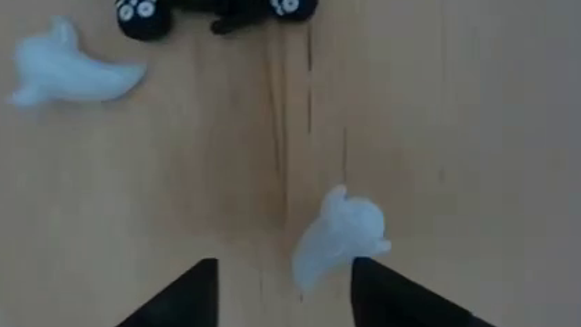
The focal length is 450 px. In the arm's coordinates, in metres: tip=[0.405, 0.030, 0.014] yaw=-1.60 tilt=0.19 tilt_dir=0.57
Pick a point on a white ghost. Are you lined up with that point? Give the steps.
White ghost: at (336, 237)
Going straight down, the gripper lands at: (283, 254)
Error right in the image ≈ 0.014 m
Error up in the image ≈ 0.005 m
Image right, in the arm's axes = (cos(yaw), sin(yaw)) = (cos(-1.60), sin(-1.60)) = (-0.029, -1.000)
Image up, in the arm's axes = (-sin(yaw), cos(yaw)) = (1.000, -0.029)
Move = error right × image right + error up × image up = 0.014 × (-0.029, -1.000) + 0.005 × (1.000, -0.029) = (0.005, -0.014) m
New position = tip + move = (0.405, 0.030) + (0.005, -0.014) = (0.410, 0.016) m
Length of the move = √(0.005² + (-0.014)²) = 0.015 m
Lined up (within 0.02 m)? 0.015 < 0.02, so yes
